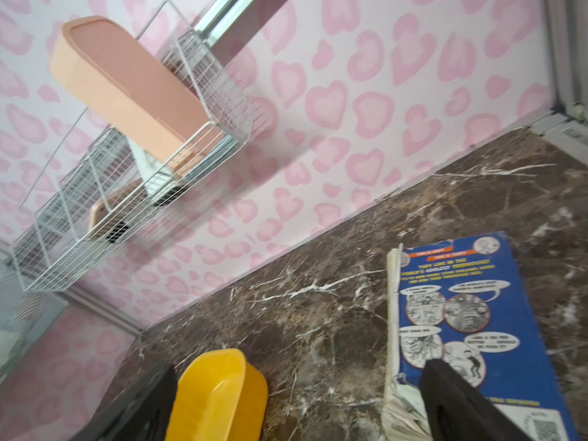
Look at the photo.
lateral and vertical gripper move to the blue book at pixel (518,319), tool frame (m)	0.197 right, 0.079 down
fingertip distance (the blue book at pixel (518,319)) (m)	0.239
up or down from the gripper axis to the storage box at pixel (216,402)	down
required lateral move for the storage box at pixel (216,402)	left
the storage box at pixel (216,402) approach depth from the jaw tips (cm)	20.0
